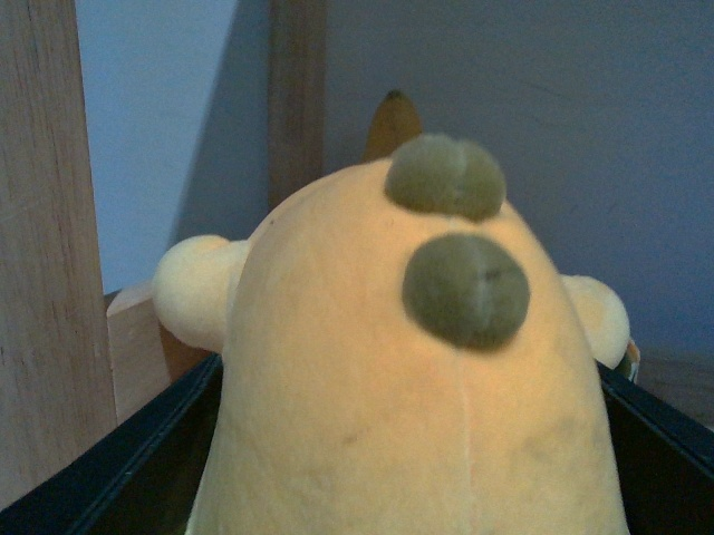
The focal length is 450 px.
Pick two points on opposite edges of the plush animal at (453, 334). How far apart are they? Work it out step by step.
Real size ≈ 16.8 cm
Opposite edges: (175, 334), (628, 334)
Size in pixels = 628 − 175 = 453 px
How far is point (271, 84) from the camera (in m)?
0.31
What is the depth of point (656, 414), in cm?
7.6
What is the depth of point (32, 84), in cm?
12.7
